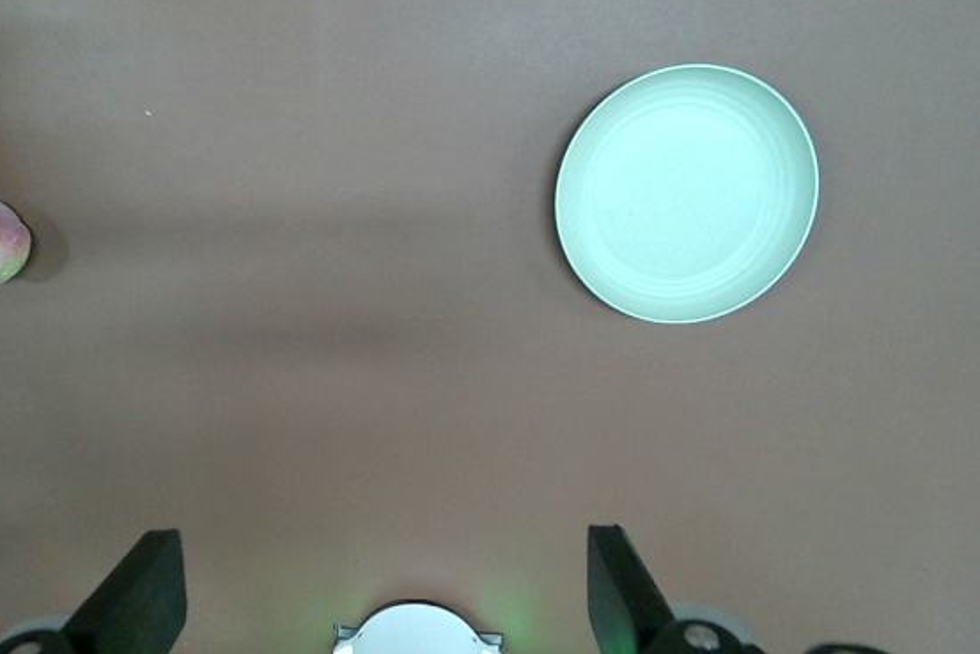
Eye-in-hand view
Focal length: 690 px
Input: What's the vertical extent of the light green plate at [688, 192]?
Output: 1.8 cm
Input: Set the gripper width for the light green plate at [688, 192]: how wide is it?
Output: 22.4 cm
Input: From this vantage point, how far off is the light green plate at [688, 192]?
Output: 60.6 cm
